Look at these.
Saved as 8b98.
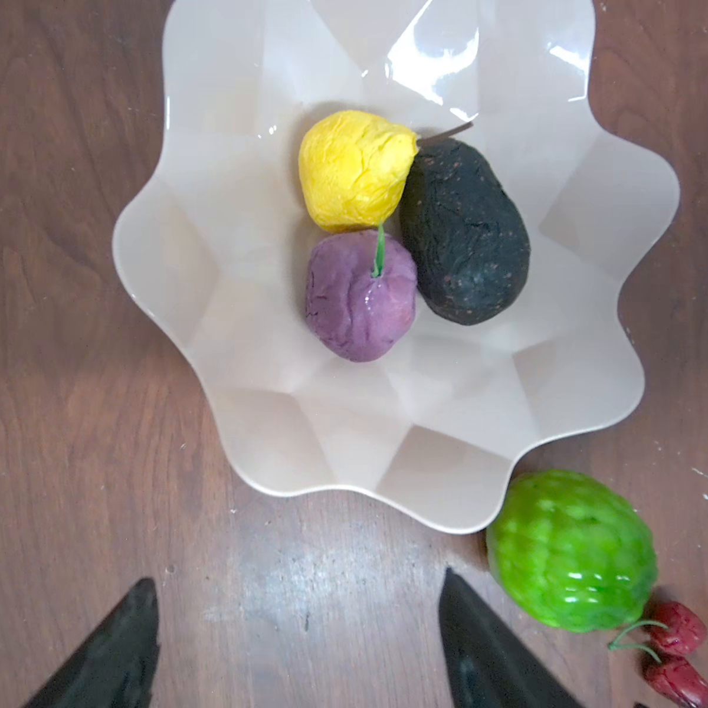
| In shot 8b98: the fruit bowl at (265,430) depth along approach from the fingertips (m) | 0.08 |
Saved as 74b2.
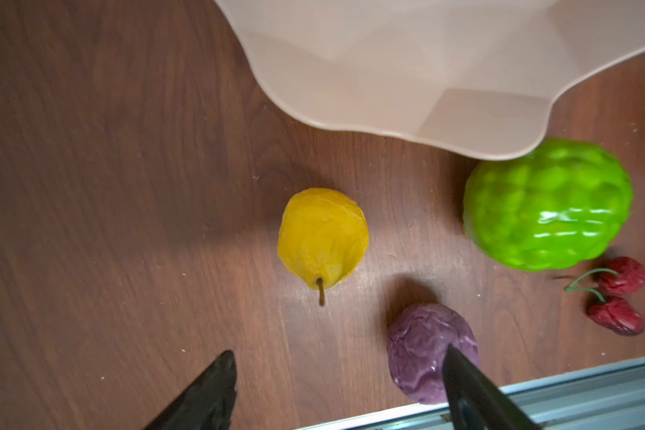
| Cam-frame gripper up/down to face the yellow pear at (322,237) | up |
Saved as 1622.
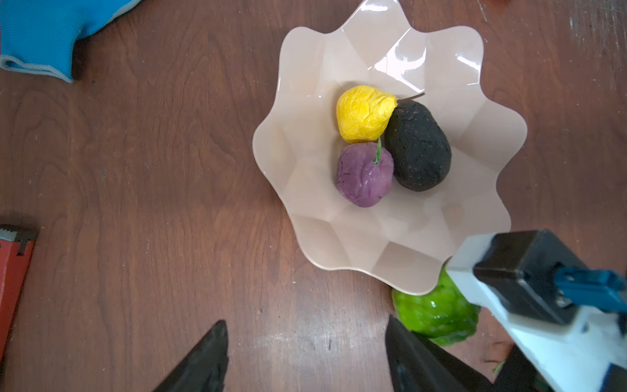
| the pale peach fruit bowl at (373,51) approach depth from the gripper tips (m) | 0.21 |
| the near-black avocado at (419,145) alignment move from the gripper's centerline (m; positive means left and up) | [-0.11, +0.04] |
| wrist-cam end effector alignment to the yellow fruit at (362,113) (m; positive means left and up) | [-0.05, +0.06] |
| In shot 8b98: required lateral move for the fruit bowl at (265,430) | left |
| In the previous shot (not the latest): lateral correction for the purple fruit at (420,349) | right |
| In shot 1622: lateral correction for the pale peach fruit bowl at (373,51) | right |
